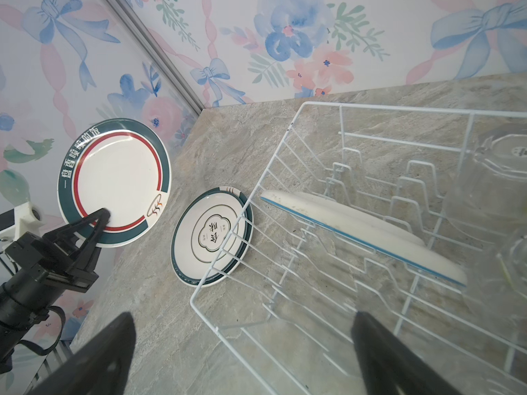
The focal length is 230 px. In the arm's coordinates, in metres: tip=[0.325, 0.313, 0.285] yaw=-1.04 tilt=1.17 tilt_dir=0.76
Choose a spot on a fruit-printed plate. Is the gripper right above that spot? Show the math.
Fruit-printed plate: pixel (359, 230)
Where the gripper would land: (345, 360)
Offset right in the picture ≈ 0.056 m
Offset up in the picture ≈ 0.062 m
Picture right, in the arm's axes = (cos(yaw), sin(yaw)) = (cos(-1.04), sin(-1.04)) = (0.506, -0.862)
Picture up, in the arm's axes = (-sin(yaw), cos(yaw)) = (0.862, 0.506)
Move = offset right · picture right + offset up · picture up = 0.056 · (0.506, -0.862) + 0.062 · (0.862, 0.506) = (0.082, -0.017) m
Target = tip + move = (0.325, 0.313) + (0.082, -0.017) = (0.407, 0.296) m
Length of the move = √(0.082² + (-0.017)²) = 0.084 m
Lined up (within 0.02 m)? 0.084 ≥ 0.02, so no
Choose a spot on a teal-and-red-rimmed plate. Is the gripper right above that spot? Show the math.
Teal-and-red-rimmed plate: pixel (118, 180)
Where the gripper would land: (345, 360)
Offset right in the picture ≈ -0.258 m
Offset up in the picture ≈ 0.226 m
Picture right, in the arm's axes = (cos(yaw), sin(yaw)) = (cos(-1.04), sin(-1.04)) = (0.506, -0.862)
Picture up, in the arm's axes = (-sin(yaw), cos(yaw)) = (0.862, 0.506)
Move = offset right · picture right + offset up · picture up = -0.258 · (0.506, -0.862) + 0.226 · (0.862, 0.506) = (0.064, 0.337) m
Target = tip + move = (0.325, 0.313) + (0.064, 0.337) = (0.389, 0.650) m
Length of the move = √(0.064² + 0.337²) = 0.343 m
Lined up (within 0.02 m)? 0.343 ≥ 0.02, so no
